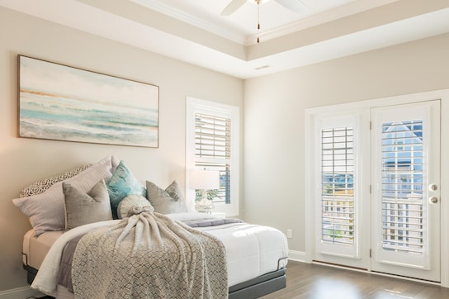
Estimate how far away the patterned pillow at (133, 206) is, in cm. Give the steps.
Edges: (117, 215), (152, 206)
Real size: about 32.4 cm
Size in the image = sqrt((152 - 117)^2 + (215 - 206)^2) = 36 px
Focal length: about 370 px
Depth = focal length * real size / size in the image = 370 * 32.4 / 36 = 333.0 cm
